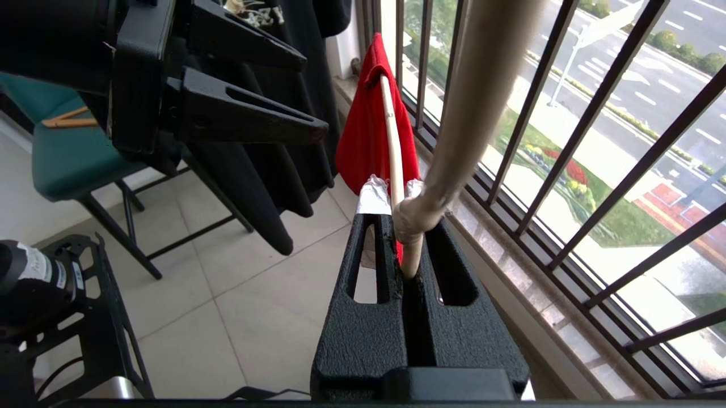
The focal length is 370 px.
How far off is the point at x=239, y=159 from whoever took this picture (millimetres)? The camera is 690 millimetres from the point at x=239, y=159.
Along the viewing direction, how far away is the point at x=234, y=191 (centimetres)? About 71 centimetres from the camera.
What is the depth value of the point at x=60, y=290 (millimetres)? Close to 440 millimetres.
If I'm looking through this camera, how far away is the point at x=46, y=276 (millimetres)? Maybe 429 millimetres.
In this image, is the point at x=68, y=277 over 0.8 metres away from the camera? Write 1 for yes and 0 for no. 0
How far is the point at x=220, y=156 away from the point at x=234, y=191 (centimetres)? Looks like 9 centimetres.
